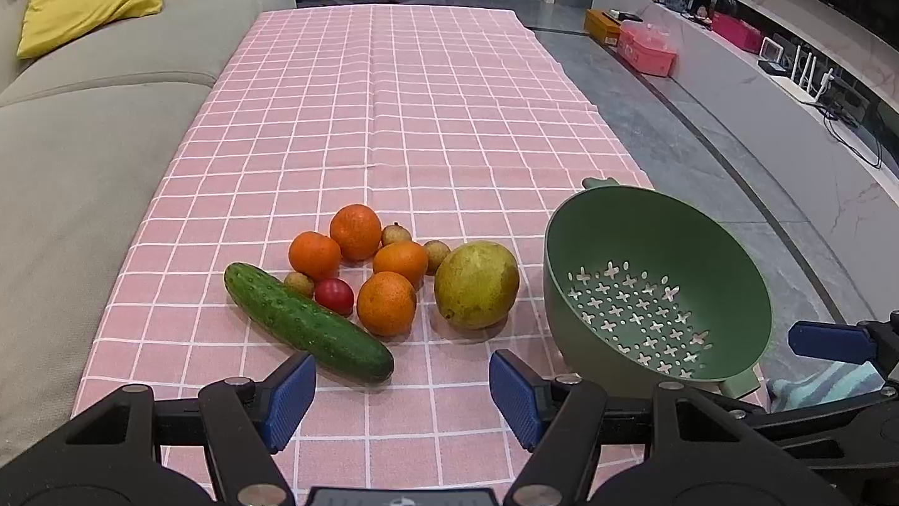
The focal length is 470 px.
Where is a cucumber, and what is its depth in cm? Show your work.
Pixel: (308, 323)
Edge pixels: (291, 347), (319, 305)
Size in the image = sqrt((319 - 291)^2 + (347 - 305)^2) = 50 px
Actual size ≈ 3.6 cm
Depth = focal length * actual size / size in the image = 470 * 3.6 / 50 = 33.8 cm
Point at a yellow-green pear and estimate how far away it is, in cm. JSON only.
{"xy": [476, 275], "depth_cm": 32.9}
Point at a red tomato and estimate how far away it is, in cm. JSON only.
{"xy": [335, 295], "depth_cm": 35.8}
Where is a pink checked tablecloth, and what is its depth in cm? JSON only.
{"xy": [399, 111], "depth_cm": 61.0}
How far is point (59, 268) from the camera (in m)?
0.39
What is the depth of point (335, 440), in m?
0.29
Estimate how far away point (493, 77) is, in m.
0.71
